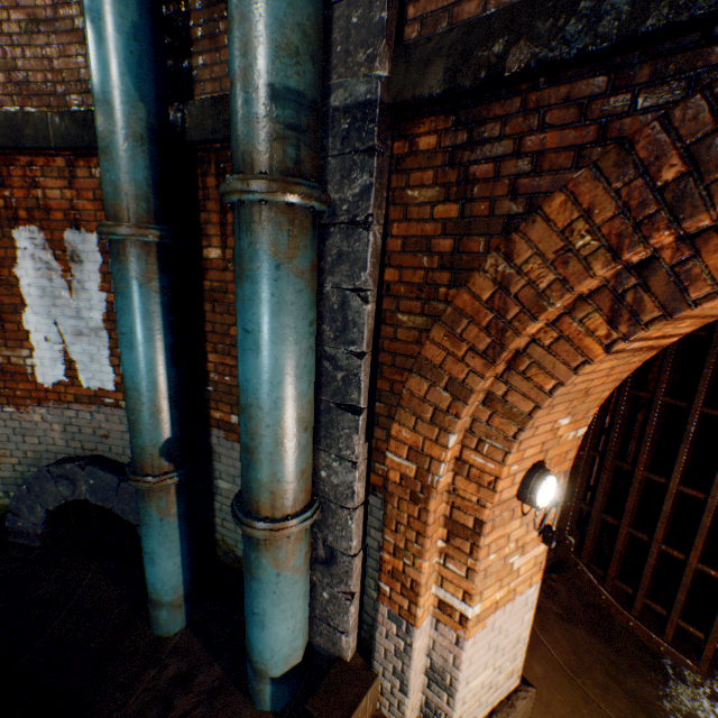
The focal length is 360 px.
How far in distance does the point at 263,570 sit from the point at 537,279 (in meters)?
2.61

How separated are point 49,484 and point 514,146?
206 inches

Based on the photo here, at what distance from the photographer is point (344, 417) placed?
2459mm

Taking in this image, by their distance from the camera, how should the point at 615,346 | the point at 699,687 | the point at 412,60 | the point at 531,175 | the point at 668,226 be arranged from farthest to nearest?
the point at 699,687
the point at 412,60
the point at 531,175
the point at 615,346
the point at 668,226

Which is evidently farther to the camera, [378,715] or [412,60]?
[378,715]

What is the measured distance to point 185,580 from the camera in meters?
3.41

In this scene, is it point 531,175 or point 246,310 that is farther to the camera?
point 246,310

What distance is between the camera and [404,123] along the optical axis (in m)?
2.08

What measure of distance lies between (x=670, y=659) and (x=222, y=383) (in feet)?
17.8

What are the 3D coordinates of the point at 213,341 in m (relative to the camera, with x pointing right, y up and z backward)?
(-1.31, 0.16, -3.23)

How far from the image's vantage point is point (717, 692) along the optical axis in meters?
3.51

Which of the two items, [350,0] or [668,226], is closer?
[668,226]

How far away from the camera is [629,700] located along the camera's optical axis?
135 inches

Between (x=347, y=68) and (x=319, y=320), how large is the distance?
1439 millimetres

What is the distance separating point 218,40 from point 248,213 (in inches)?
65.6

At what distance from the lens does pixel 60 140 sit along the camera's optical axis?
310cm

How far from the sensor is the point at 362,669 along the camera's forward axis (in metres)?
2.83

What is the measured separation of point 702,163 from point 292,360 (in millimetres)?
2007

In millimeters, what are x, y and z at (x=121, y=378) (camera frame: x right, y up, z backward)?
(-2426, -201, -3670)

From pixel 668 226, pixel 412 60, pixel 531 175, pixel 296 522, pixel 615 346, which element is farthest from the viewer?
pixel 296 522

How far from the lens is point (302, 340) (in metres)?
2.26

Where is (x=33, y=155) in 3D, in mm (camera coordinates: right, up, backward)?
(-2979, 1861, -3281)

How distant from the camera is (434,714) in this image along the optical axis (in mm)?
2713
